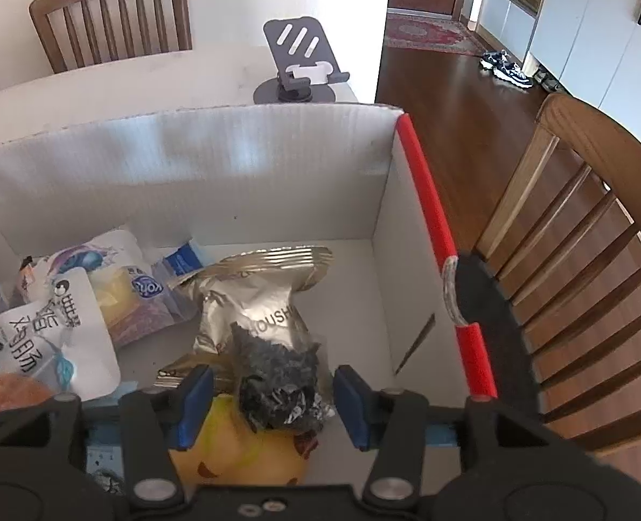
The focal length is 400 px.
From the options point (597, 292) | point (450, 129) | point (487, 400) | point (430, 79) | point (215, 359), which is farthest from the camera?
point (430, 79)

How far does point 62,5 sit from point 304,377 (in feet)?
3.55

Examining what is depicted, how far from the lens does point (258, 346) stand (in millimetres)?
164

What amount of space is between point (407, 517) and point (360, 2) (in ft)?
3.83

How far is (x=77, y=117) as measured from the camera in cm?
34.3

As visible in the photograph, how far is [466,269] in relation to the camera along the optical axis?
2.072 feet

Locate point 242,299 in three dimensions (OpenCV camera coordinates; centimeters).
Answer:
(-3.7, 1.8, 18.5)

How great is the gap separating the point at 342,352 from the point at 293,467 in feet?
0.27

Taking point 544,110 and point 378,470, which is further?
point 544,110

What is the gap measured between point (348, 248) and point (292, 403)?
0.437 ft

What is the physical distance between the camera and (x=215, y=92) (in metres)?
0.37

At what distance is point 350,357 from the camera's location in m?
0.22

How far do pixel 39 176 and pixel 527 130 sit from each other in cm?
184.7

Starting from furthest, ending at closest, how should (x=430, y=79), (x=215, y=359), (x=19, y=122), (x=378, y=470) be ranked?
1. (x=430, y=79)
2. (x=19, y=122)
3. (x=215, y=359)
4. (x=378, y=470)

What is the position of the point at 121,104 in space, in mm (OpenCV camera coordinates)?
(-200, -165, 357)

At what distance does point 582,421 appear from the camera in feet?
2.67

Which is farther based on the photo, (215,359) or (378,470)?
(215,359)

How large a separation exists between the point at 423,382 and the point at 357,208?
11.4cm

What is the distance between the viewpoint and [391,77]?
5.727 feet

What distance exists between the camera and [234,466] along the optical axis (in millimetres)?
144

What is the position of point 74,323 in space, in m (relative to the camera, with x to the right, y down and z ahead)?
(-0.101, 0.025, 0.143)

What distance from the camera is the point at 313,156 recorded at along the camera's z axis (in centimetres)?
20.7

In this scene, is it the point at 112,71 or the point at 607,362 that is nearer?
the point at 112,71
